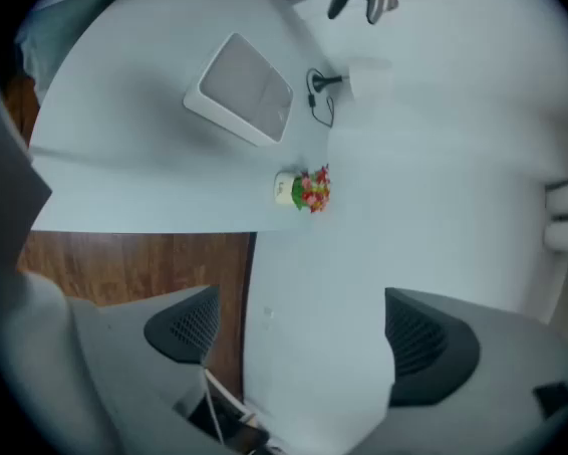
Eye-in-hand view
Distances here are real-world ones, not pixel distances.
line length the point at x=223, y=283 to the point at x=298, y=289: 69.8 cm.
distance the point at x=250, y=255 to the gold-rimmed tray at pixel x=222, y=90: No gold-rimmed tray in this image.
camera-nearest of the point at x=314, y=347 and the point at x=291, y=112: The point at x=291, y=112.
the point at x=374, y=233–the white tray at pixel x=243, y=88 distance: 95.5 cm.
